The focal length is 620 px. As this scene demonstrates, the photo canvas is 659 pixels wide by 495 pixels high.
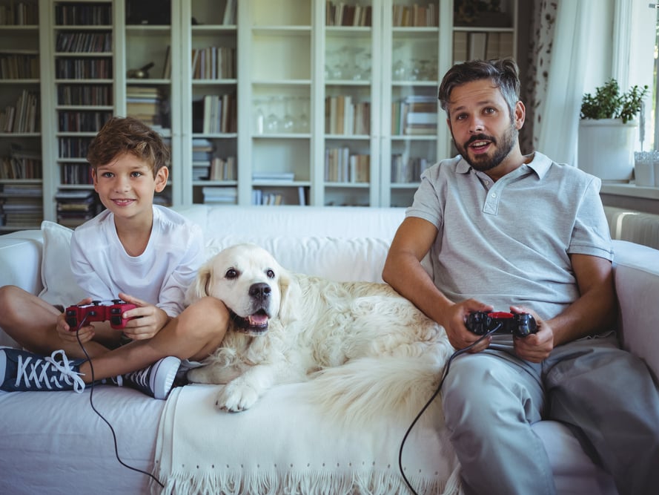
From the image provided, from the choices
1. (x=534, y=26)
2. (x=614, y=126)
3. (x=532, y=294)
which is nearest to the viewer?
(x=532, y=294)

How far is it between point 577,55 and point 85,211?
334 cm

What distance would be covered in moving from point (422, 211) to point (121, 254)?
2.80 ft

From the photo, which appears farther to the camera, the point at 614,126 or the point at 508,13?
the point at 508,13

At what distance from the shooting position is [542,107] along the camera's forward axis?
3.72m

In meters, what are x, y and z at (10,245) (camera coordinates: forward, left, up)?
(1.83, 0.95, 0.01)

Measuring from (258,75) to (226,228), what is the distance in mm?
2321

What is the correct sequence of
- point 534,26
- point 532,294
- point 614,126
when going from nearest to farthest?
point 532,294 → point 614,126 → point 534,26

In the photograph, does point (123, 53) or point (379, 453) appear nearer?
point (379, 453)

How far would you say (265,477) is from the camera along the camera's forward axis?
1.32 meters

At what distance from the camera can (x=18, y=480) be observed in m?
1.38

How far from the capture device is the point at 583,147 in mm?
3150

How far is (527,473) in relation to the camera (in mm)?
1147

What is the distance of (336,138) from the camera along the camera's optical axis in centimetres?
441

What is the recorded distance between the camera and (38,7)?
167 inches

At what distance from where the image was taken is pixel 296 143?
451 centimetres

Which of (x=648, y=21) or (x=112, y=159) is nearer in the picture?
(x=112, y=159)

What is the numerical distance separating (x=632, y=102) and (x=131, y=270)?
2460mm

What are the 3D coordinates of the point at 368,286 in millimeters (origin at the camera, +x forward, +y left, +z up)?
(1837, -114, -114)

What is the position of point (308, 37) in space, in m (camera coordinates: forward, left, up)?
(4.42, 0.15, 1.50)

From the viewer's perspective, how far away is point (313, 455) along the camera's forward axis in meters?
1.32

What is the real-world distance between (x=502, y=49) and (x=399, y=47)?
2.33 ft

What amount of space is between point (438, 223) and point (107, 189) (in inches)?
36.4
